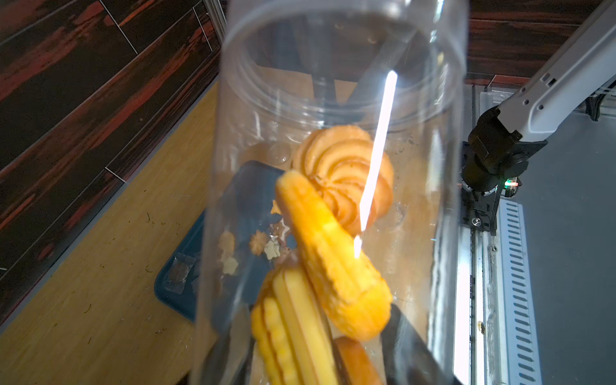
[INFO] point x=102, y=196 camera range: 48.6 cm.
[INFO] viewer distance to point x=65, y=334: 36.6 cm.
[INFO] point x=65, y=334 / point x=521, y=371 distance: 71.2 cm.
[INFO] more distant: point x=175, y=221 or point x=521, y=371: Point x=175, y=221.
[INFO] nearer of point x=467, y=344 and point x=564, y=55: Point x=564, y=55.
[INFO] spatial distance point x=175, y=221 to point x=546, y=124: 64.1 cm.
